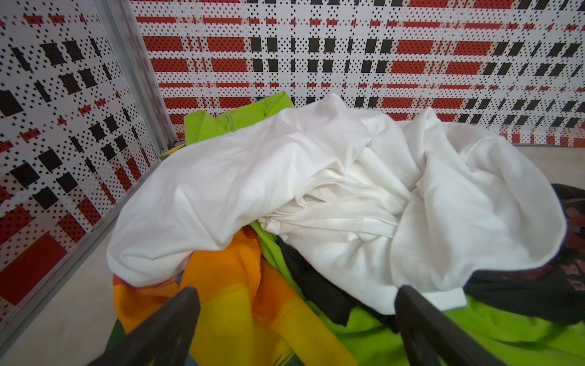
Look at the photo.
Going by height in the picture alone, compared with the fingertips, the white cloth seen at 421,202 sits higher.
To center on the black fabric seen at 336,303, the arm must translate right.
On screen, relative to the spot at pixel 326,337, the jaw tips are higher.
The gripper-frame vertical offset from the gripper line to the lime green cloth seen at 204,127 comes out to 24mm up.
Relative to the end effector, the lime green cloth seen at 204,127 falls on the left.
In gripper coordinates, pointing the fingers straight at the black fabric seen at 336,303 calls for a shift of 32mm right and 63mm down.
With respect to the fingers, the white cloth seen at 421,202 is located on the right.
